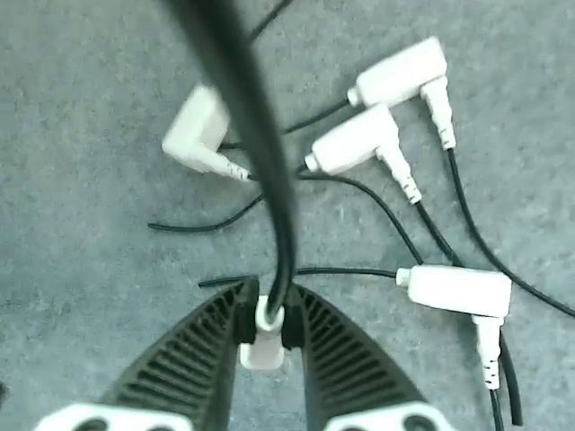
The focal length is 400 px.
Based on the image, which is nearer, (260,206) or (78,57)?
(260,206)

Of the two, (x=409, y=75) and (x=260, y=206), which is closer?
(x=409, y=75)

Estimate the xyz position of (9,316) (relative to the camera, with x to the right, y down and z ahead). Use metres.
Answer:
(-0.226, 0.079, 0.317)

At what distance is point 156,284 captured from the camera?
28.5 centimetres

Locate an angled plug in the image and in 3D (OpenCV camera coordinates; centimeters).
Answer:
(199, 135), at (-6.2, -5.1, 25.3)

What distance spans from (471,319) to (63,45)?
1.202 ft

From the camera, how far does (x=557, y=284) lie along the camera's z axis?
21.9 cm

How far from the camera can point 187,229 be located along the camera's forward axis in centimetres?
28.0

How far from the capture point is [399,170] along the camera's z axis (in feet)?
0.76

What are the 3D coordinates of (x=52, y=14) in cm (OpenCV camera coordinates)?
(-20.7, -17.0, 34.0)

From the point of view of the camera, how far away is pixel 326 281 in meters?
0.25

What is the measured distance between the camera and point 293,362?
0.25 metres

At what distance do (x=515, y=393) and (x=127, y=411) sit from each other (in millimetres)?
206

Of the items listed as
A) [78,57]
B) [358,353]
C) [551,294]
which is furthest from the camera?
[78,57]

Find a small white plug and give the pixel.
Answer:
(262,345)

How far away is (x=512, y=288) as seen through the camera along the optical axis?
0.23 metres

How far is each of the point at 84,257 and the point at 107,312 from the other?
0.05 m

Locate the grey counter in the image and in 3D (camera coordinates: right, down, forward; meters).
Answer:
[82,225], at (-0.163, 0.007, 0.307)

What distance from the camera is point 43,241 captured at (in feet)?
1.03

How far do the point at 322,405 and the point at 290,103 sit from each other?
0.22m
